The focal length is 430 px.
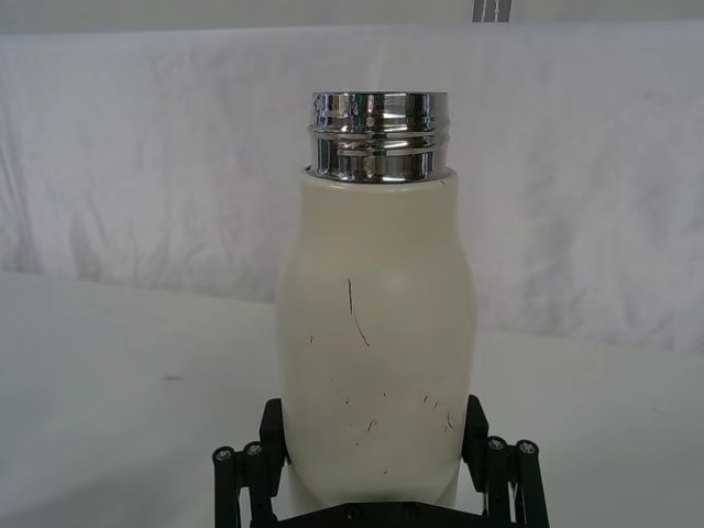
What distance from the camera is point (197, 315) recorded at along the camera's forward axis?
490 mm

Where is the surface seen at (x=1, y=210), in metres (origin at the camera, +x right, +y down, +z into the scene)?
(-0.543, -0.093, 0.658)

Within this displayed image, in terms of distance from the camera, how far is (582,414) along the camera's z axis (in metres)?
0.337

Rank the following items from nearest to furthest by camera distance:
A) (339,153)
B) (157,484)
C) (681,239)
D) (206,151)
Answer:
(339,153), (157,484), (681,239), (206,151)

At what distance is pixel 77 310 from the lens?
0.496 m

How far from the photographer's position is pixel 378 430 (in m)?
0.132

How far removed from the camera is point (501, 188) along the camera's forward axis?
1.564 feet

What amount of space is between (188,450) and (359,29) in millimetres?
434

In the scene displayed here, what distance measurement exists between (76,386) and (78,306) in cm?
18.1

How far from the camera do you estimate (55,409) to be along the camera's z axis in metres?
0.336

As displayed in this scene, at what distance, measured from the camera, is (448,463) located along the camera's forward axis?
14.8cm

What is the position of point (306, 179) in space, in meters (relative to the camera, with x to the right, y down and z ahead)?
(-0.014, -0.026, 0.124)

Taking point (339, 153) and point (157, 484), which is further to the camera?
point (157, 484)

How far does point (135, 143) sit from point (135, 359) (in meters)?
0.310

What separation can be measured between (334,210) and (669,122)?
45.8 cm

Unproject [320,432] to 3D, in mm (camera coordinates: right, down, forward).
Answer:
(-11, 52, 138)

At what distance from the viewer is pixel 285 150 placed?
0.519 m

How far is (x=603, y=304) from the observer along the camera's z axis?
49.3cm

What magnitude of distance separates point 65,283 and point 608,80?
0.687 meters

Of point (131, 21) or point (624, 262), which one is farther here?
point (131, 21)

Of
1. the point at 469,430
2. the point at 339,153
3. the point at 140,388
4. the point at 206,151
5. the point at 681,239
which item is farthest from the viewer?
the point at 206,151

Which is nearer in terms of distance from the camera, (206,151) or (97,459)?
(97,459)

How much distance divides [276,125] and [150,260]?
28.2 cm
